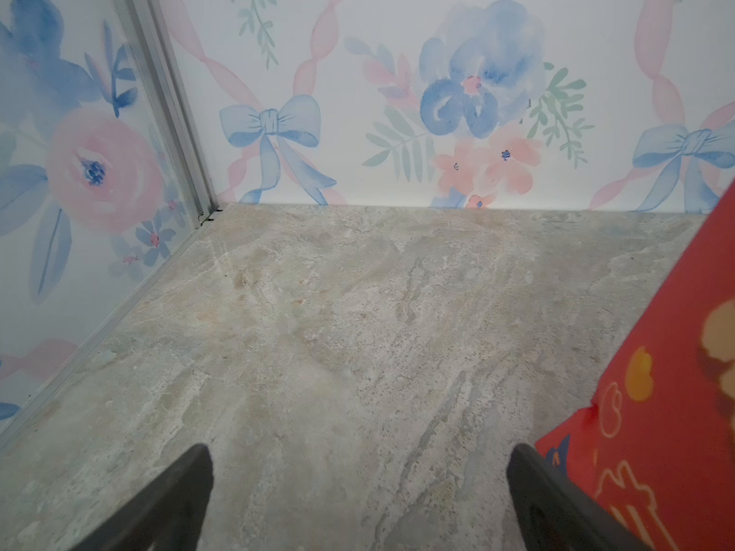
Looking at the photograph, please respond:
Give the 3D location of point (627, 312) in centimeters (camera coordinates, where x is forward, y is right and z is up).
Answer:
(27.8, 23.3, -3.1)

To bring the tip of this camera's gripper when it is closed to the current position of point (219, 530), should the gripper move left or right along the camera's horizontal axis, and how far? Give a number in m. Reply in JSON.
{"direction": "left", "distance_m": 0.074}

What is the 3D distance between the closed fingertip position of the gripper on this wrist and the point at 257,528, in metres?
0.108

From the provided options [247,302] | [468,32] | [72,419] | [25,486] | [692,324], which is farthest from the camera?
[468,32]

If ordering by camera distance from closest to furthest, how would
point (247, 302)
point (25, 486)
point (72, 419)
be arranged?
point (25, 486), point (72, 419), point (247, 302)

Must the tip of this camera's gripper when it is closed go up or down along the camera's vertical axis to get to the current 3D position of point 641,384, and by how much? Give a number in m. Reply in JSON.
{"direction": "up", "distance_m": 0.018}

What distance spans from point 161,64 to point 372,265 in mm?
356

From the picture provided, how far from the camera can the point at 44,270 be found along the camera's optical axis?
0.275 m

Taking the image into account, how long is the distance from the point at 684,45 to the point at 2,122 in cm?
68.1

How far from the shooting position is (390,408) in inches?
8.14

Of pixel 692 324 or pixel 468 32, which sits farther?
pixel 468 32

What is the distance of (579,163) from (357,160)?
12.35 inches

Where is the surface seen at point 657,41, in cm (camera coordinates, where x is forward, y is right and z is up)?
(36.6, 33.4, 25.2)

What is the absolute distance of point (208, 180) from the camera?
47.9 cm

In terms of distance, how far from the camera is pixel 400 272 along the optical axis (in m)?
0.325

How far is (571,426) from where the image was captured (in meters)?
0.150

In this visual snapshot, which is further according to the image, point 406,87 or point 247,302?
point 406,87

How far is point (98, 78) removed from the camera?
1.079 feet

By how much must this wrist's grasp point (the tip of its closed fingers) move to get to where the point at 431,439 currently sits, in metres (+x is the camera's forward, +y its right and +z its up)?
(0.098, 0.042, -0.043)

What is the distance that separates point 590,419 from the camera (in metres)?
0.139

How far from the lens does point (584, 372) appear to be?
0.229 m

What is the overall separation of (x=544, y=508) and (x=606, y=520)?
0.014m

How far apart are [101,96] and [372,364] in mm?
391

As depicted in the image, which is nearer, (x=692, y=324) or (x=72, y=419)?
(x=692, y=324)

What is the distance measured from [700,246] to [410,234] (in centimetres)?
29.2

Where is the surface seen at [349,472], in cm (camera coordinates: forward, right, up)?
(17.6, -1.0, -10.7)

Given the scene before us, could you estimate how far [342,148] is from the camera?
0.449 m
